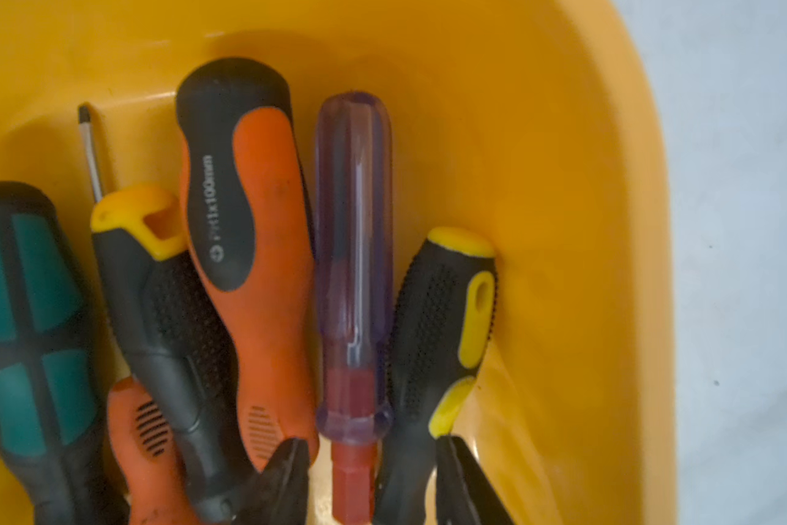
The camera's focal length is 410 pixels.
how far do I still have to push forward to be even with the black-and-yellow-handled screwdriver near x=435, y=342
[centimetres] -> Approx. 1.5 centimetres
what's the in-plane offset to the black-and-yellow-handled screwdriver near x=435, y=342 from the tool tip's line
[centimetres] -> Right 1.4 centimetres / up 2.0 centimetres
